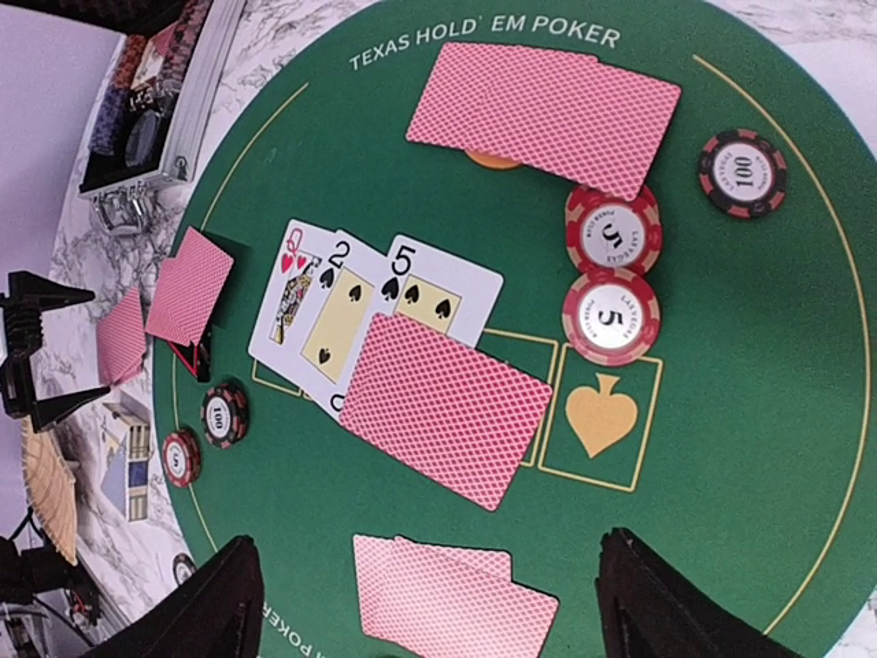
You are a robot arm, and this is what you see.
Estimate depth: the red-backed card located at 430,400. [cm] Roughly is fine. approximately 22 cm
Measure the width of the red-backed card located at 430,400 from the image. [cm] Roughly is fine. approximately 7 cm
